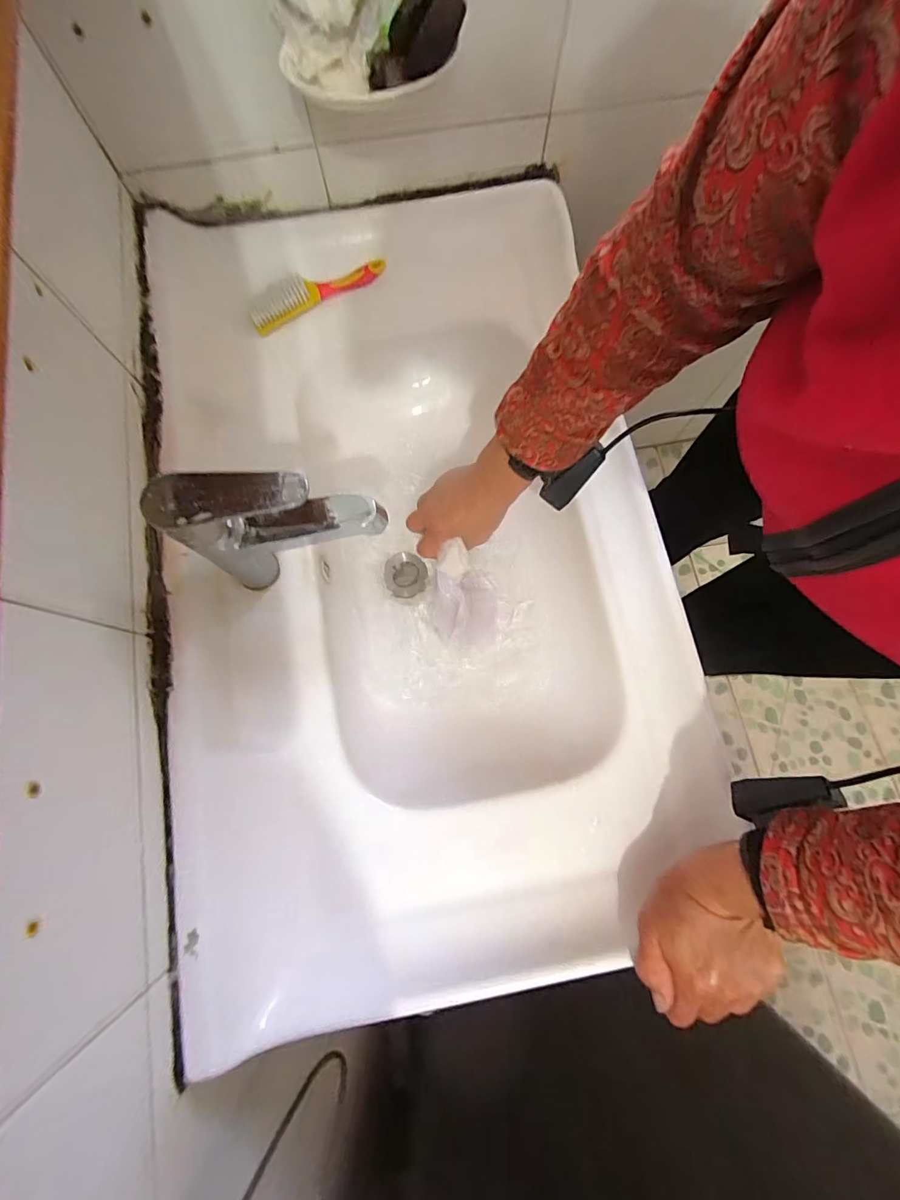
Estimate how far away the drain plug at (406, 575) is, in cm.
62.4
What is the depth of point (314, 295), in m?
0.549
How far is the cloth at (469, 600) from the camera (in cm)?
55.8
